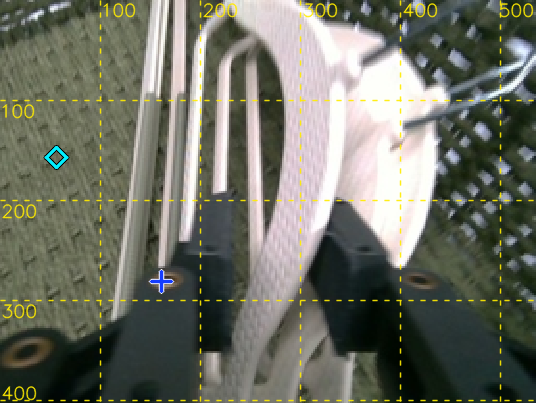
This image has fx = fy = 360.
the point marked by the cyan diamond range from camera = 20 centimetres
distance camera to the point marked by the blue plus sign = 7 centimetres
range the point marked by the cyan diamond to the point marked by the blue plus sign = 17 centimetres
